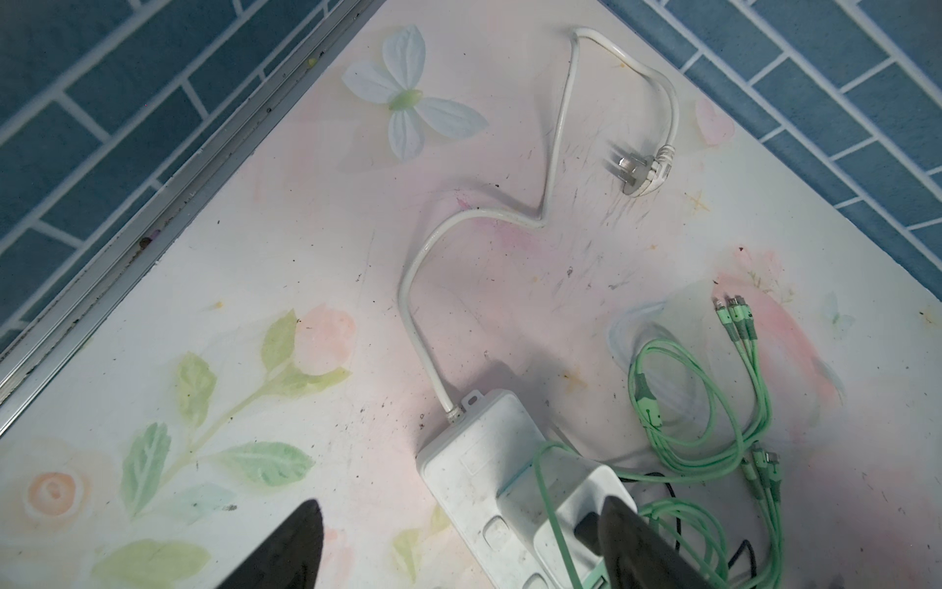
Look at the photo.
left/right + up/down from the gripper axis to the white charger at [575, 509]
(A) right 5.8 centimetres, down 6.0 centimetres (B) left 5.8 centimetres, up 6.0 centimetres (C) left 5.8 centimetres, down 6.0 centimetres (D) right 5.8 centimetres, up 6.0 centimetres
A
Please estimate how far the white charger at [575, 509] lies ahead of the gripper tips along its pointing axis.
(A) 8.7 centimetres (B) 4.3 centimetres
B
